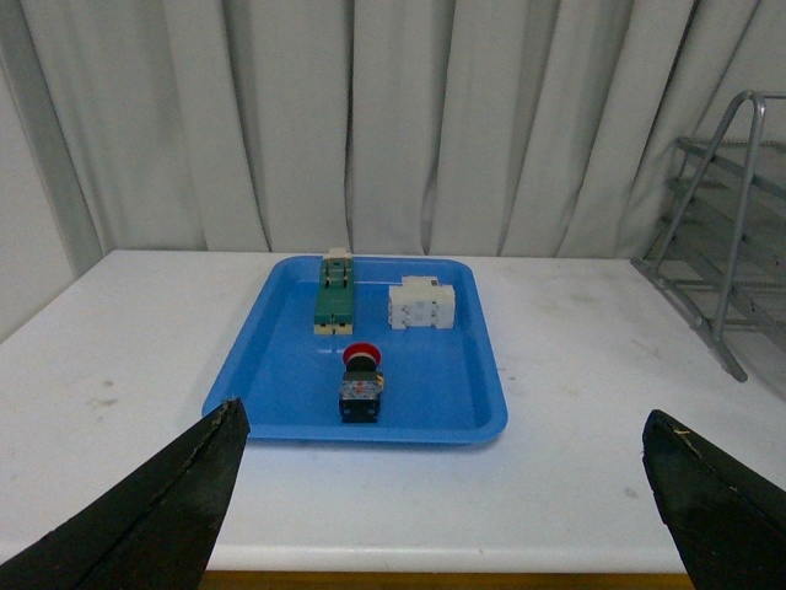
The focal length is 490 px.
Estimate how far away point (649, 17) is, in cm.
56.2
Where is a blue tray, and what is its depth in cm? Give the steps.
Position in the image: (443, 398)
Edges: (234, 346), (492, 352)
Apparent size = sqrt((492 - 234)^2 + (352 - 346)^2) = 258 px
Real size ≈ 26.1 cm
Distance = focal length * real size / apparent size = 490 * 26.1 / 258 = 49.6 cm
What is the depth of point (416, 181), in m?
0.690
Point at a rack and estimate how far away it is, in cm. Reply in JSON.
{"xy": [741, 239], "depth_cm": 51.0}
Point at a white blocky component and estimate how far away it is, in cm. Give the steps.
Position in the image: (424, 301)
Edges: (389, 302), (455, 302)
Apparent size = 455 - 389 = 66 px
Real size ≈ 7.6 cm
Distance = focal length * real size / apparent size = 490 * 7.6 / 66 = 56.4 cm
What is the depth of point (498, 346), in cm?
57.0
